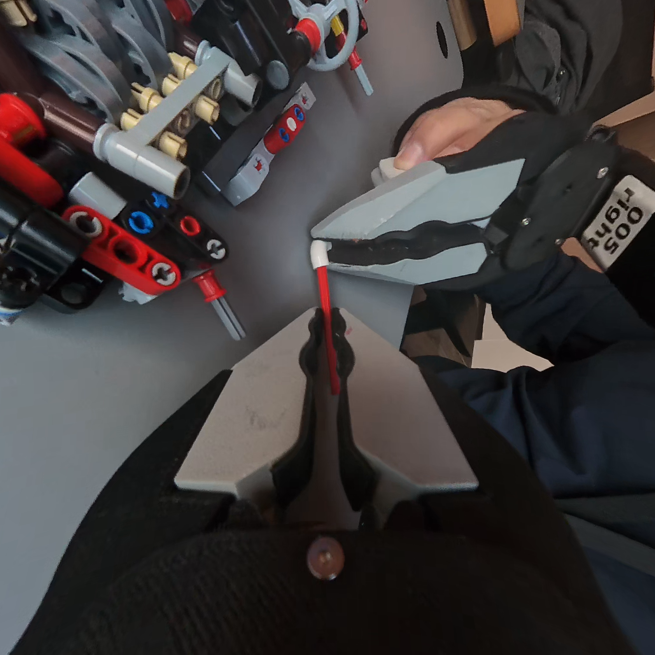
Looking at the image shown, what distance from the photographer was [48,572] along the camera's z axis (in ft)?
0.235

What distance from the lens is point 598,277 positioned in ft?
1.129

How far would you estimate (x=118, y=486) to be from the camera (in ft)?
0.205

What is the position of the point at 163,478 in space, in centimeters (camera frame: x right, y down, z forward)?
(-3.4, 3.2, 6.4)

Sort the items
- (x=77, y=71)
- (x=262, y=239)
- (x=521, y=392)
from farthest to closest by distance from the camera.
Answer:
1. (x=521, y=392)
2. (x=262, y=239)
3. (x=77, y=71)

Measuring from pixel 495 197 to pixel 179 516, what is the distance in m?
0.177

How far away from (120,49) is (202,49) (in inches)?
0.84

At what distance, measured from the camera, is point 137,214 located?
7.0 cm

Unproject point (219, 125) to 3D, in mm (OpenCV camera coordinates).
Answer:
(-37, -68, 110)

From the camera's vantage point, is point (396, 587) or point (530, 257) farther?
point (530, 257)

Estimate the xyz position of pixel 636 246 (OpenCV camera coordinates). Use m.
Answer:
(0.151, -0.038, 0.154)

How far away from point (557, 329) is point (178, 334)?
399 mm

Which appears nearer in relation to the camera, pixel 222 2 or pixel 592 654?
pixel 592 654

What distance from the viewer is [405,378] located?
9.1cm

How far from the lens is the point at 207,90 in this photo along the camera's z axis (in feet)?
0.260

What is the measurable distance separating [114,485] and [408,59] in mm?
362

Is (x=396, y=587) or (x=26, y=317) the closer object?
(x=396, y=587)

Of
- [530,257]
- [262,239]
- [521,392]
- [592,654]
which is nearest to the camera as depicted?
[592,654]

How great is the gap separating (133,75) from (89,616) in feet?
0.329

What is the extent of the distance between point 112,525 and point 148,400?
0.042m

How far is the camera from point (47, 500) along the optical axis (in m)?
0.073

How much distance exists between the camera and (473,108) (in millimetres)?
165

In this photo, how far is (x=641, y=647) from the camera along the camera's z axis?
17.5 centimetres
